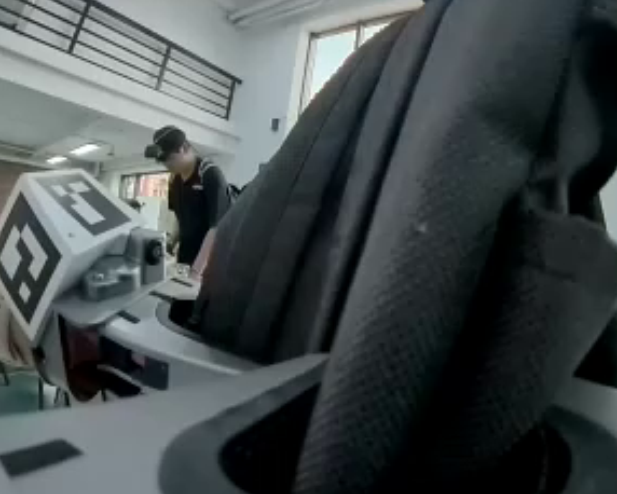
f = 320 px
* **nearest to cam (the surface at <231, 169>|the surface at <514, 387>):** the surface at <514, 387>
* **nearest to cam (the surface at <533, 376>|the surface at <147, 33>):** the surface at <533, 376>
* **nearest to cam (the surface at <294, 37>|the surface at <216, 156>):** the surface at <294, 37>
* **depth of the surface at <124, 85>:** 3.71 m
